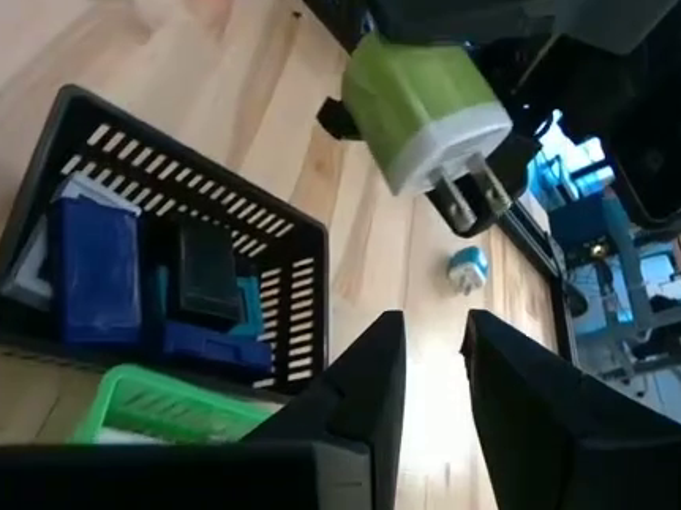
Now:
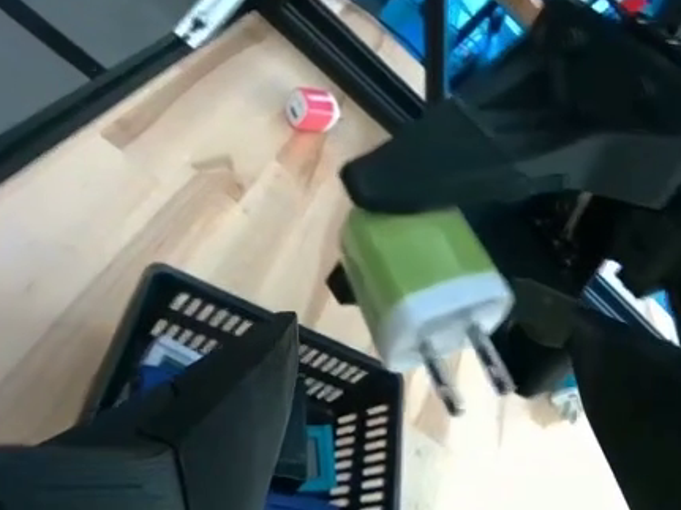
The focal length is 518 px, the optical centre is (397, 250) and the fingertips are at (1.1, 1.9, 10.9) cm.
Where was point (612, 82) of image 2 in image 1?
out of view
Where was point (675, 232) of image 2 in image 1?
[626, 82]
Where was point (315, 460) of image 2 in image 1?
[243, 308]
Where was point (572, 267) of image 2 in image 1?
[529, 113]
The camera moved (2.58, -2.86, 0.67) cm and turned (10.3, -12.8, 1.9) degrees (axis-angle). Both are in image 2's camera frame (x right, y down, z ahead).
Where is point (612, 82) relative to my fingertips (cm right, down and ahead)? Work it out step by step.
Same point in image 1: out of view, so can't triangulate
Depth by eye ~ 12.5 cm
Right of the camera = (x - centre x) * depth / focal length = (612 - 397) * 12.5 / 518 = 5.2 cm
Down from the camera = (y - centre y) * depth / focal length = (82 - 250) * 12.5 / 518 = -4.1 cm
From the fingertips = (right, down, depth) - fingertips = (5.2, -4.1, 12.5) - (1.1, 1.9, 10.9) = (4.1, -6.0, 1.6) cm
Would closing now pinch that exact spot? no
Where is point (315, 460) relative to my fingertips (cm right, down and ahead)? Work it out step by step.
Same point in image 1: (243, 308)
Lens distortion: small
Without the rotation = (243, 308) rotated by (-10.3, 12.8, -1.9) degrees = (363, 405)
Parallax in y = 405 - 460 = -55 px
Pixels from centre = 405 - 250 = 155 px
Depth = (focal length * move down - pixels from centre * move ahead) / parallax = (518 * (-2.86) - 155 * 0.67) / (-55) = (-1481.48 - 103.85) / (-55) = -1585.33 / (-55) = 28.8 cm
Right of the camera = (x - centre x) * depth / focal length = (315 - 397) * 28.8 / 518 = -4.6 cm
Down from the camera = (y - centre y) * depth / focal length = (460 - 250) * 28.8 / 518 = 11.7 cm
From the fingertips = (right, down, depth) - fingertips = (-4.6, 11.7, 28.8) - (1.1, 1.9, 10.9) = (-5.7, 9.8, 17.9) cm
Would closing now pinch that exact spot? no
